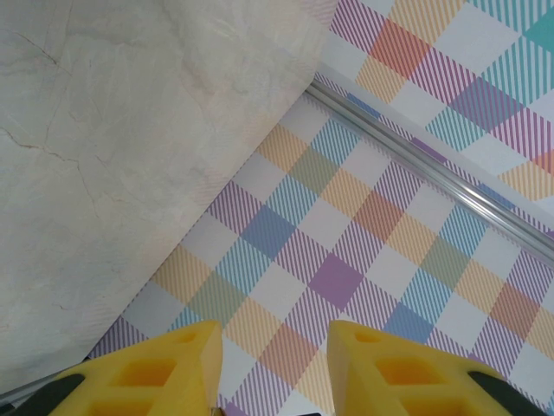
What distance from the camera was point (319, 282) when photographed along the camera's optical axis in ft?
2.335

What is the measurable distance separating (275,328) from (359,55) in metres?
0.561

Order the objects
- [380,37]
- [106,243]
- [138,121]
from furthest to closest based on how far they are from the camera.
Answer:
[380,37]
[106,243]
[138,121]

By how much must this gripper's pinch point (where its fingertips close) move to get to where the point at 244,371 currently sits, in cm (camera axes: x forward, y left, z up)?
(56.3, 5.4, -27.9)

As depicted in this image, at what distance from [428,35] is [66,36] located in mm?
540

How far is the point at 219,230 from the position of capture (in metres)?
0.720

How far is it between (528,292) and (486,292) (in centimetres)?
9.8

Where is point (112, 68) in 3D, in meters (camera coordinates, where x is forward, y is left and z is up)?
(0.219, 0.104, 0.091)

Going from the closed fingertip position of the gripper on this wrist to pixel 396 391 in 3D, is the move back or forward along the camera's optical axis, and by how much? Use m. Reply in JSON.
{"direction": "back", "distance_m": 0.034}

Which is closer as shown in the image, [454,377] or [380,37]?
[454,377]

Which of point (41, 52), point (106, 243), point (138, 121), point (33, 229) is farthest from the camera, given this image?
point (106, 243)

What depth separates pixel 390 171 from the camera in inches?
31.06

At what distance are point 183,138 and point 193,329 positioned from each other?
0.319m

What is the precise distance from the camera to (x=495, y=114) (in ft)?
1.903

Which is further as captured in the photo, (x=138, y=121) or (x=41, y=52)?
(x=138, y=121)

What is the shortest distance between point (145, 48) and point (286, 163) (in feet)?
1.812

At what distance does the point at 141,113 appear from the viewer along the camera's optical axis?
0.910 ft

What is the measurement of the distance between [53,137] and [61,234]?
0.109m

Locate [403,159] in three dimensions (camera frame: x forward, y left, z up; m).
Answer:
(0.785, -0.305, 0.116)

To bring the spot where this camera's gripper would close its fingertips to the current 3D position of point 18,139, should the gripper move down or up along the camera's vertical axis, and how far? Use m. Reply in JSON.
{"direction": "up", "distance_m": 0.074}

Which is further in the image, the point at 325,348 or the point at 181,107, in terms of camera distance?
the point at 325,348

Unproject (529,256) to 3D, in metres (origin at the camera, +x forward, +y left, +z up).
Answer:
(0.766, -0.586, -0.107)

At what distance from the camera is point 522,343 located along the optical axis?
71.5 centimetres

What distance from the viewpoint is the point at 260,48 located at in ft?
1.321

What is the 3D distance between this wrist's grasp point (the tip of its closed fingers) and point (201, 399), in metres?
0.029

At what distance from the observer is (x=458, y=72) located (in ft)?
1.828

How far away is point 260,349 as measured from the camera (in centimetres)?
66.8
